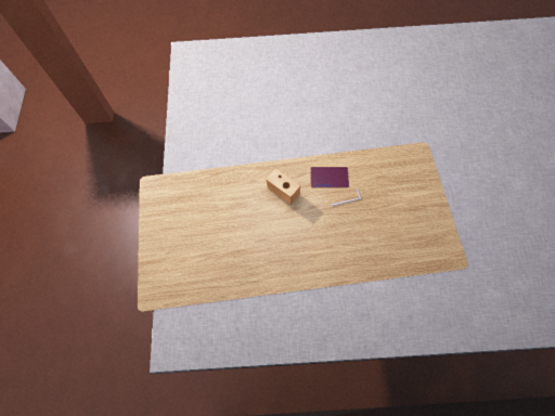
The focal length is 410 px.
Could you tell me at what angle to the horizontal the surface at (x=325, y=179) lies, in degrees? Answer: 0 deg
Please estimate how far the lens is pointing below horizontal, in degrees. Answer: 66 deg
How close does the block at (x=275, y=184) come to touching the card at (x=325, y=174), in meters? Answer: 0.030 m
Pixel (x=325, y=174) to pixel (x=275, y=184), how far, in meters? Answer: 0.128 m
